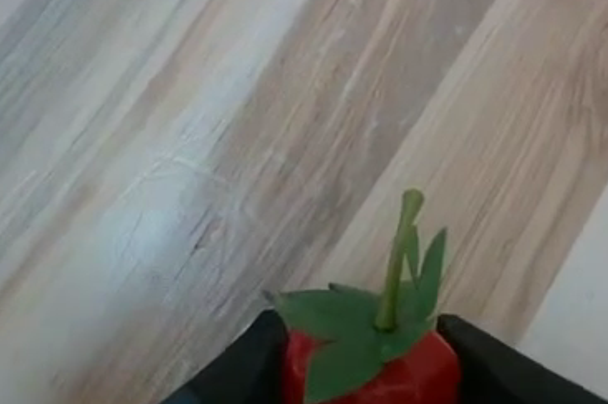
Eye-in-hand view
Query: What distance lies between the red strawberry located at (370, 396) and the tips of the gripper in centimetres? Number only.
Result: 2.8
